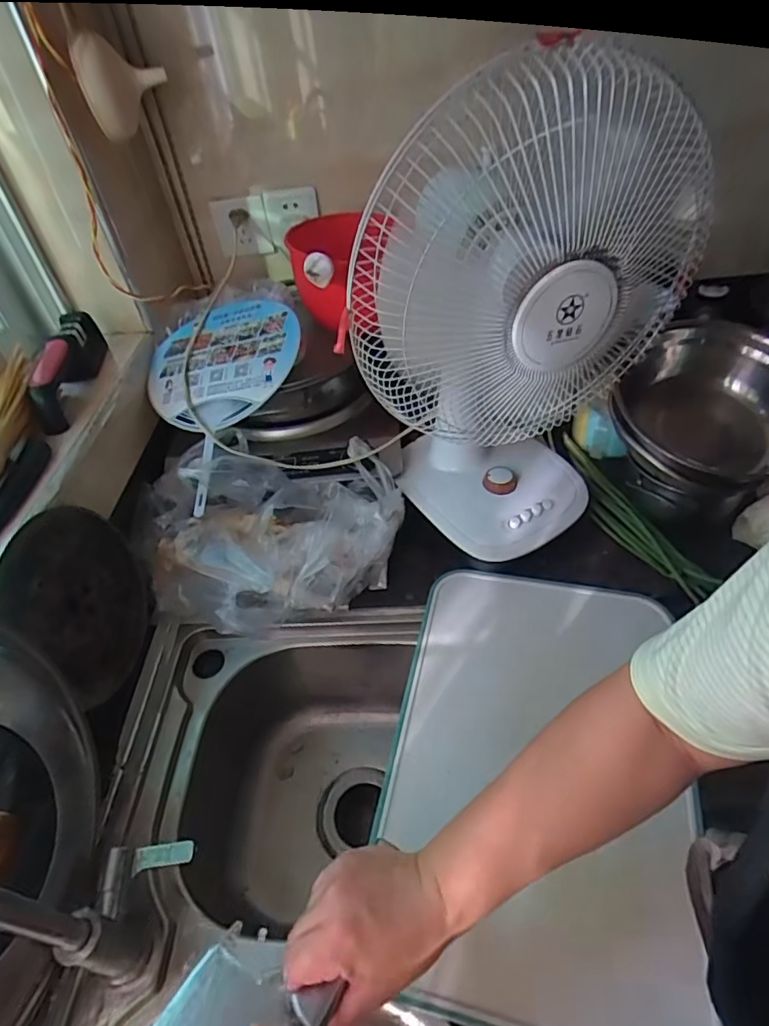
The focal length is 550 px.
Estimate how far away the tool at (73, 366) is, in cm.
69.1
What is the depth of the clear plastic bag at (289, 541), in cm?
66.3
